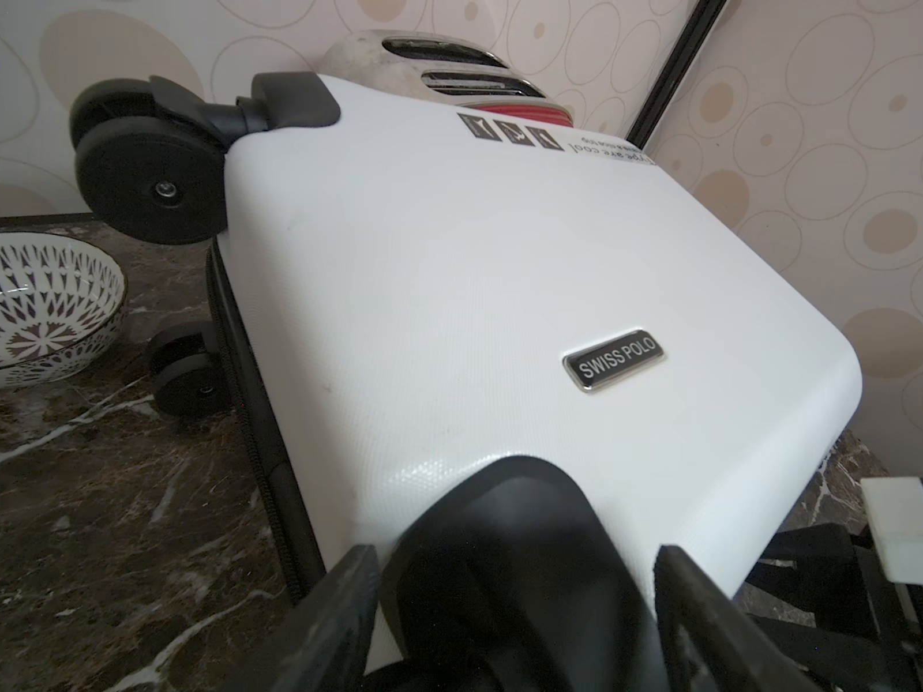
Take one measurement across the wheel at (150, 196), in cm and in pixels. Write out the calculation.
True size ≈ 5.2 cm
Opposite edges: (150, 117), (150, 241)
Size in pixels = 241 - 117 = 124 px
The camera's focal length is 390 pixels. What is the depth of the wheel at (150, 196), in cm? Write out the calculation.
Depth = focal length · true size / size in pixels = 390 · 5.2 / 124 = 16.4 cm
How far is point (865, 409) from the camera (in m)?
0.64
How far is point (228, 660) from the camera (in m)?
0.23
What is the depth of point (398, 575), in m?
0.09
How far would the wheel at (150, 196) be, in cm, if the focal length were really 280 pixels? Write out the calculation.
Depth = focal length · true size / size in pixels = 280 · 5.2 / 124 = 11.7 cm
